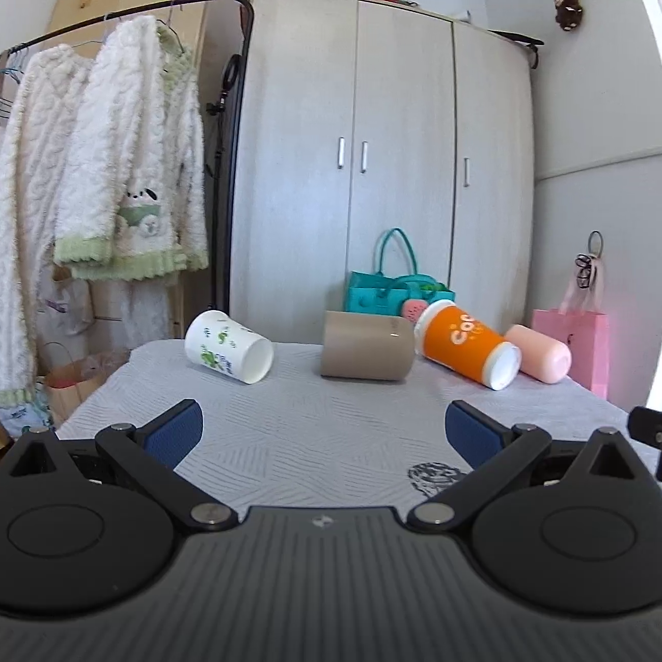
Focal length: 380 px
Input: will need to grip the tan cup near x=361, y=346, how wide is it
Use cm. Round it. Return JSON.
Output: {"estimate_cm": 10}
Input: Say which is nearer to the lens: the orange cup near x=449, y=336 or the grey patterned cloth near x=296, y=437. Return JSON.
Output: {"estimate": "grey patterned cloth"}
